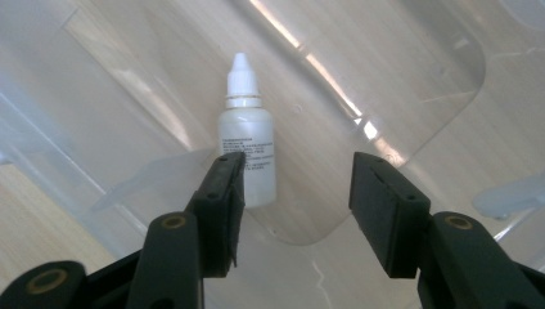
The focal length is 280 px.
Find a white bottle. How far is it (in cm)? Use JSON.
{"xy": [247, 131], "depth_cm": 14.6}
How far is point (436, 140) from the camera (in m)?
0.177
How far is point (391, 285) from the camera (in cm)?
18.8
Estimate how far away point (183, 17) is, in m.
0.172
